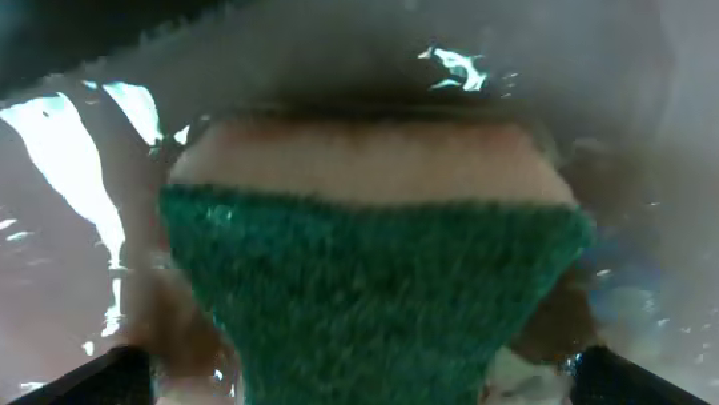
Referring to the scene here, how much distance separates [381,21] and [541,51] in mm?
25

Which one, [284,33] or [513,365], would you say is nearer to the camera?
[284,33]

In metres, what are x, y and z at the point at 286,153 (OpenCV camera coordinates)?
(-0.011, -0.007, 0.065)

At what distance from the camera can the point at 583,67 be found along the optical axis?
0.068 meters

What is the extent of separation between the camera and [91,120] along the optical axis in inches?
2.75

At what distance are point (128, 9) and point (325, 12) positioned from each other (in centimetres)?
2.8

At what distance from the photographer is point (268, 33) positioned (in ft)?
0.214

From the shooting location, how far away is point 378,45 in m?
0.066

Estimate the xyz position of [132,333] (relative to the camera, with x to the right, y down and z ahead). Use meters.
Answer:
(-0.046, 0.027, 0.088)

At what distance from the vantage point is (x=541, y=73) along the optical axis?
68 mm

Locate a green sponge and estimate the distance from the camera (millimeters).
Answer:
(376, 303), 65 millimeters

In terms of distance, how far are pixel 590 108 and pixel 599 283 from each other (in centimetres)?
3.6

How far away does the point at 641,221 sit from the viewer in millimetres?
79

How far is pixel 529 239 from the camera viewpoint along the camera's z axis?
6.1cm

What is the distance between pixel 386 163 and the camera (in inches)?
2.52

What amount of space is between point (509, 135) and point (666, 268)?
46 mm

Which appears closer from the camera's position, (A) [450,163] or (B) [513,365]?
(A) [450,163]
